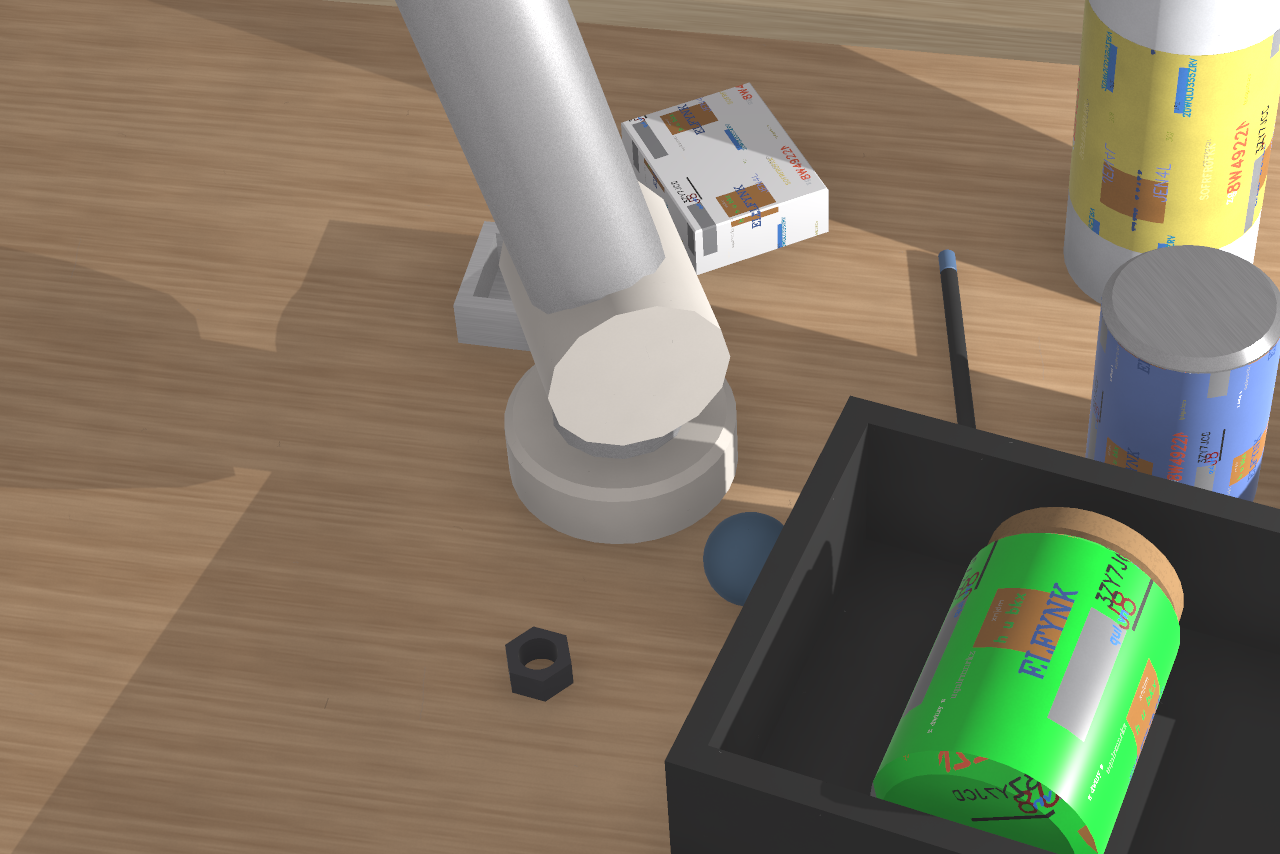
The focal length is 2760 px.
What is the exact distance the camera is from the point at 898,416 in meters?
1.134

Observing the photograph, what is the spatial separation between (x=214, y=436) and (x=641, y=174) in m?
0.248

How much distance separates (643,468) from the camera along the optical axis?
3.854ft

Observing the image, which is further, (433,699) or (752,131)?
(752,131)

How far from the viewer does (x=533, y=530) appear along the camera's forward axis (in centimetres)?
120.0

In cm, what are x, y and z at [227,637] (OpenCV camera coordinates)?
(-17.4, 8.9, 116.7)

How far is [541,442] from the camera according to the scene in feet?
3.898

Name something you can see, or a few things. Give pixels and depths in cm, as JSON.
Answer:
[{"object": "nut", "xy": [534, 650], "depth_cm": 114.6}, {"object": "box", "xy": [727, 177], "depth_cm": 131.1}]

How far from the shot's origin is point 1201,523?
1.095 metres

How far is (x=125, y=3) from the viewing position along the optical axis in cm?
147.2

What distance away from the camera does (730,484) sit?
1.207 metres

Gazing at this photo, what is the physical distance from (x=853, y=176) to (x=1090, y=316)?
146 mm

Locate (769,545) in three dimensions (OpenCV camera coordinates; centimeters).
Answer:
(5.3, 4.9, 113.9)

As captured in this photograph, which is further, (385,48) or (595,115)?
(385,48)

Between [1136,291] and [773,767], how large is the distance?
0.262 metres

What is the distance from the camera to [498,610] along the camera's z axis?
1170mm

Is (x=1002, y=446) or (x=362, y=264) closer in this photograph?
(x=1002, y=446)

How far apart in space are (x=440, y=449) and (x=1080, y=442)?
0.284 metres
